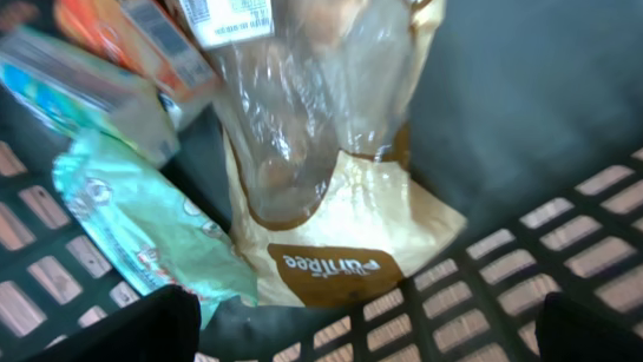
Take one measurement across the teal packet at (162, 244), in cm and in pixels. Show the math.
Physical size ~ 10.9 cm
Endpoints: (61, 153), (224, 300)
Size in the image = sqrt((224 - 61)**2 + (300 - 153)**2) = 219 px
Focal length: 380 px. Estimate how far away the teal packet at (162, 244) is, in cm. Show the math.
Distance = focal length * physical size / size in the image = 380 * 10.9 / 219 = 18.9 cm
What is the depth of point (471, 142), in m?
0.232
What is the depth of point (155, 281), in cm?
20.1
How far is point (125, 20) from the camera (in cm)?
16.9
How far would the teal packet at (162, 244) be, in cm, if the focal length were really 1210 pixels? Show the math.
Distance = focal length * physical size / size in the image = 1210 * 10.9 / 219 = 60.2 cm
